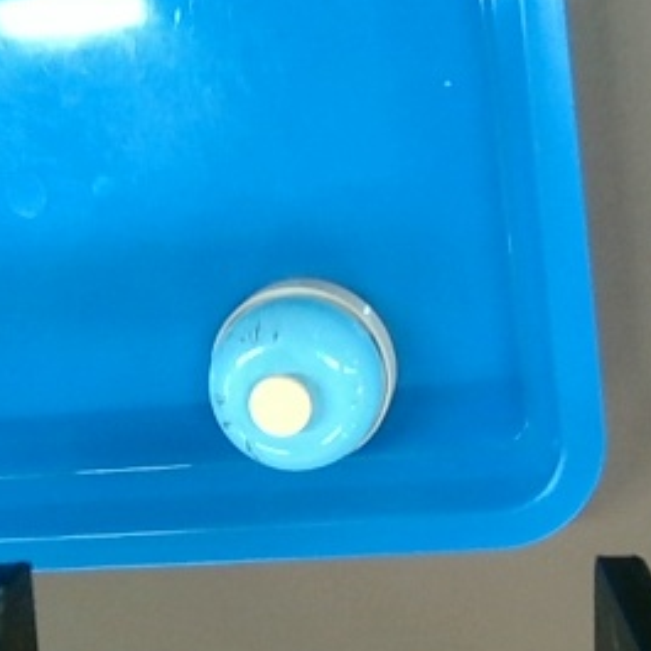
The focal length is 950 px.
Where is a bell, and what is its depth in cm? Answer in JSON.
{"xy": [296, 379], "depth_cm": 30.1}
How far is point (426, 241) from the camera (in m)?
0.328
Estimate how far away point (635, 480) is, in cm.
33.4
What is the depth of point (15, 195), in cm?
34.6
